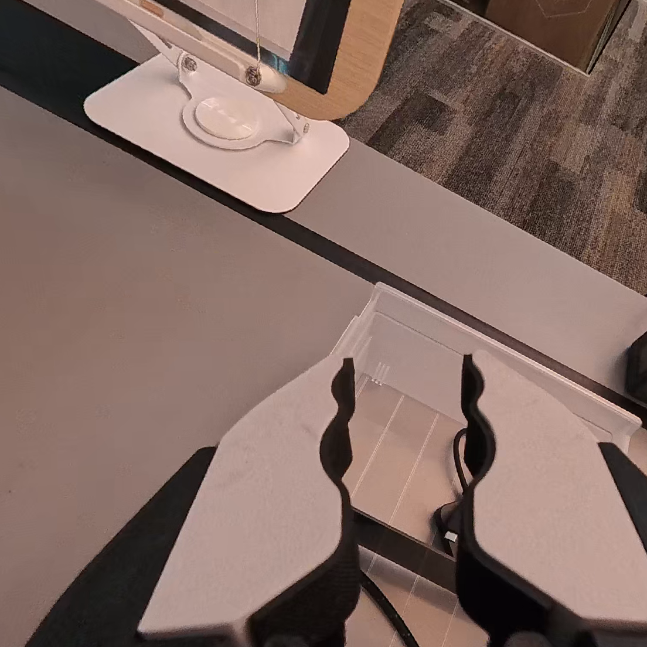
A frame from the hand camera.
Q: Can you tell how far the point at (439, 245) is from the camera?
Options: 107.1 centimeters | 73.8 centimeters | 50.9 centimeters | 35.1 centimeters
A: 50.9 centimeters
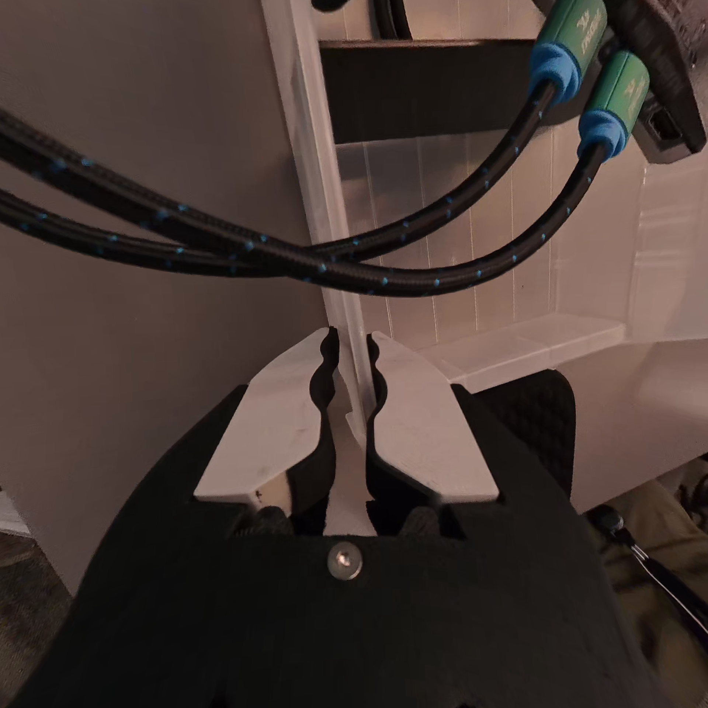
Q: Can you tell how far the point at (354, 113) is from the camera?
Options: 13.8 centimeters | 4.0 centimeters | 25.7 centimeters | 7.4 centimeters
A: 13.8 centimeters
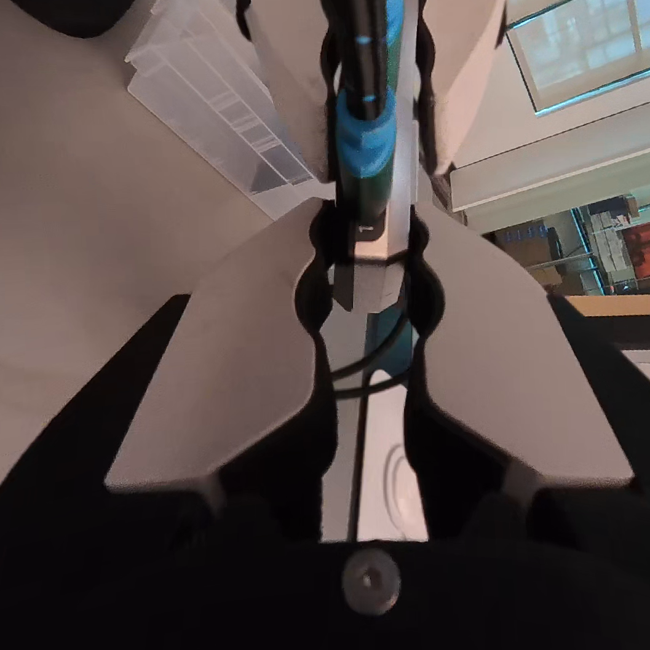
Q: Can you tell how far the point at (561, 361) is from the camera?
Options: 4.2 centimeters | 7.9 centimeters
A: 7.9 centimeters
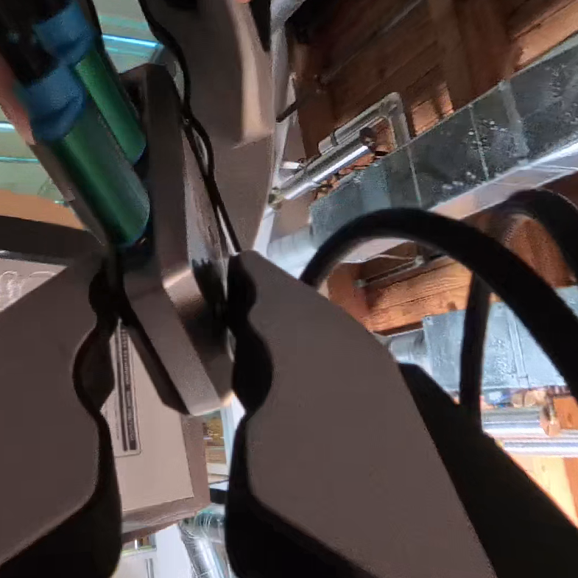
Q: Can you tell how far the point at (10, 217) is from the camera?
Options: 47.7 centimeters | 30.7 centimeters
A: 47.7 centimeters
